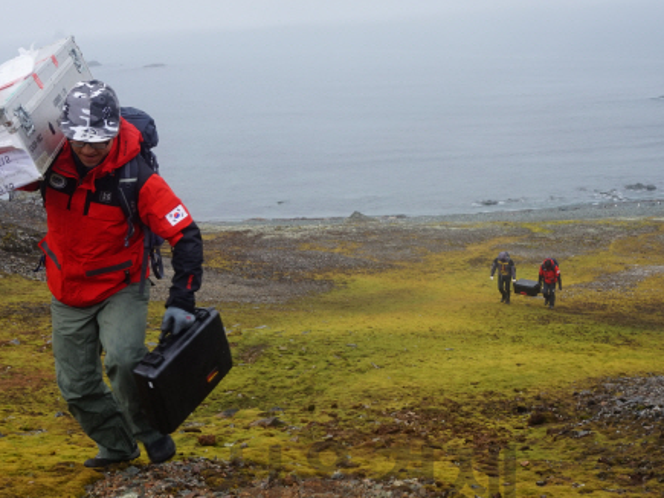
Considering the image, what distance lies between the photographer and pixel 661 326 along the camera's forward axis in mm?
19773

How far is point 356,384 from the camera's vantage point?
39.0ft

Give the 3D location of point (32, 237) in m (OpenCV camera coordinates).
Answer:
(-11.68, -0.46, 27.55)

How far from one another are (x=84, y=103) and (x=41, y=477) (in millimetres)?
3294

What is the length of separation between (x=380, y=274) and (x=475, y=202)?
4648 cm

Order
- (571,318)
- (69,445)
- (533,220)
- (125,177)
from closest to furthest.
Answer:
(125,177) → (69,445) → (571,318) → (533,220)

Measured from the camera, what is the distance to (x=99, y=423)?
6.18m

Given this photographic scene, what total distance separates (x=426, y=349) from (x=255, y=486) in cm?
955

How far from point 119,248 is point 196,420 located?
4450 millimetres

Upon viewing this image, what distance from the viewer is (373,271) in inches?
1349

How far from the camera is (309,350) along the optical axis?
1462 cm

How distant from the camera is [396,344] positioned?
613 inches

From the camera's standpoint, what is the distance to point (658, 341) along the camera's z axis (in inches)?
650

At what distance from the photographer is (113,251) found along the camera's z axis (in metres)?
5.61

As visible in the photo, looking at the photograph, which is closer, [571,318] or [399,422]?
[399,422]

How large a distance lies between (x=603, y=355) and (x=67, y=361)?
11781 millimetres

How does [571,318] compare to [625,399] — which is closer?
[625,399]

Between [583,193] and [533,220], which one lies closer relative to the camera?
[533,220]

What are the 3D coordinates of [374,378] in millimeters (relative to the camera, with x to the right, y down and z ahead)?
(767, 2288, 12323)

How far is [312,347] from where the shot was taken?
14.9 metres

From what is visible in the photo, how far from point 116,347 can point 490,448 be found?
452 cm

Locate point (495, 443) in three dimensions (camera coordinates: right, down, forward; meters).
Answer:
(1.94, 2.31, 8.20)

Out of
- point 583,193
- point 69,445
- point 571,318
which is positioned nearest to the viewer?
point 69,445
